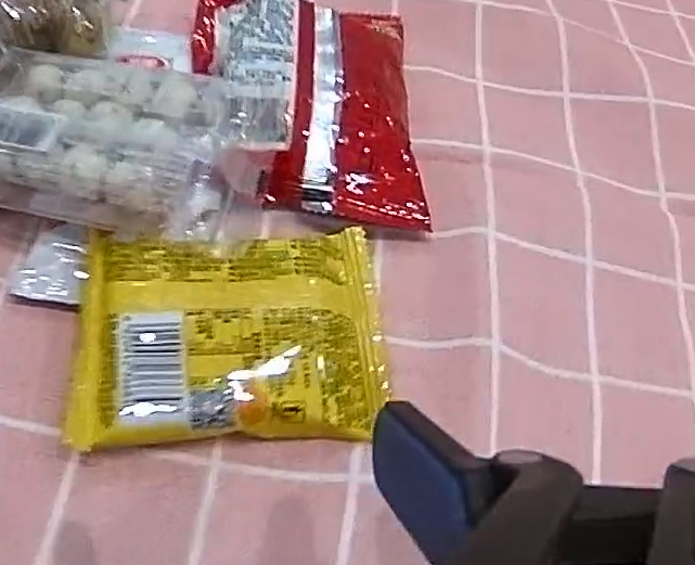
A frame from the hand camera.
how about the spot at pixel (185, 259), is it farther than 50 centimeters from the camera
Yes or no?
no
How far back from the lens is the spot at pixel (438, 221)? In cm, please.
28.0
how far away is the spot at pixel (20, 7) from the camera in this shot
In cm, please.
28.0
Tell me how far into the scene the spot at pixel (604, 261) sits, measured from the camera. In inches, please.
11.1
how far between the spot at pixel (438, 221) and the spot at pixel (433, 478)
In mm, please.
176
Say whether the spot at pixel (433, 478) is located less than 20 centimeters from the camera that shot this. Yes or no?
yes
